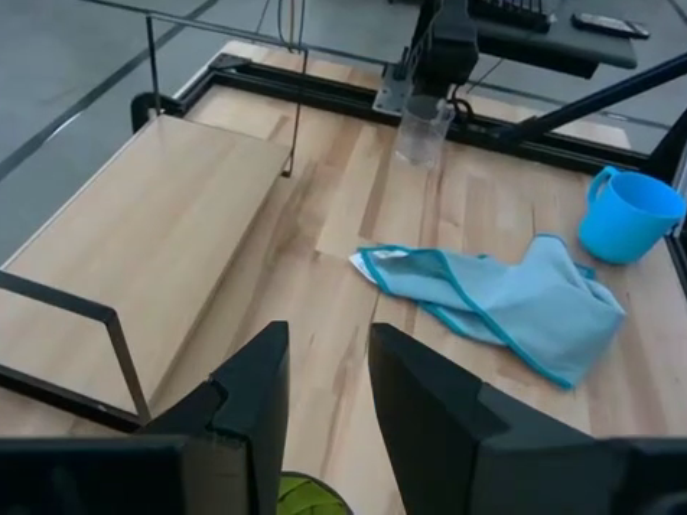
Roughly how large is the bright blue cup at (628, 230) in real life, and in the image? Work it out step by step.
Real size ≈ 12.1 cm
Opposite edges: (621, 263), (642, 175)
Apparent size = √((642 - 621)² + (263 - 175)²) = 90 px
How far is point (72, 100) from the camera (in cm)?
256.3
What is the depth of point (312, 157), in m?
0.73
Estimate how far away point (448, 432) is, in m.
0.07
